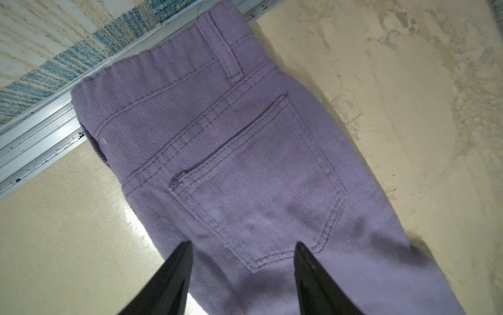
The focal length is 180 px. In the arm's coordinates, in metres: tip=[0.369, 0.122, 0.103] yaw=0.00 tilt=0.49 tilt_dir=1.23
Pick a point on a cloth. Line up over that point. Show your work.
Cloth: at (238, 167)
Going straight down, the gripper lands at: (232, 213)
Error right in the image: about 0.005 m
Error up in the image: about 0.038 m
Image right, in the arm's axes = (cos(yaw), sin(yaw)) = (cos(0.00), sin(0.00)) = (1.000, 0.000)
Image up, in the arm's axes = (-sin(yaw), cos(yaw)) = (0.000, 1.000)
Move = error right * image right + error up * image up = 0.005 * (1.000, 0.000) + 0.038 * (0.000, 1.000) = (0.005, 0.038) m
Goal = tip + move = (0.369, 0.122) + (0.005, 0.038) = (0.374, 0.160) m
Distance to move = sqrt(0.005^2 + 0.038^2) = 0.038 m
Lined up already (within 0.02 m)? 0.038 >= 0.02, so no
